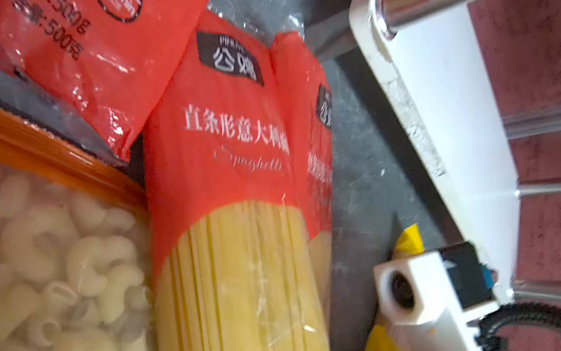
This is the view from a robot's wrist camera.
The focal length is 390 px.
How far is the red spaghetti pack @ (226, 287) to point (470, 38) in inches?
The Euclidean distance from the red spaghetti pack @ (226, 287) to point (470, 38) measures 17.0 in.

How far is point (549, 263) to point (150, 112) in inches?
The Euclidean distance from point (549, 263) to point (150, 112) measures 31.8 in.

How far is point (120, 123) to point (195, 144) in inches?
The Euclidean distance from point (120, 123) to point (195, 144) measures 1.2 in.

